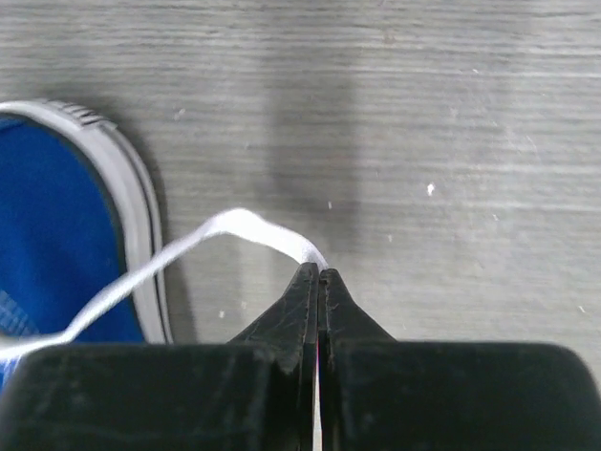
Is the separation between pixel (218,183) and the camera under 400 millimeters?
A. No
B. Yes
B
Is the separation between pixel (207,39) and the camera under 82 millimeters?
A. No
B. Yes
A
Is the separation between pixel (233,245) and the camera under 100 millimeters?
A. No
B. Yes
A
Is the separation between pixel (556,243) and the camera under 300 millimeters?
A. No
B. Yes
B
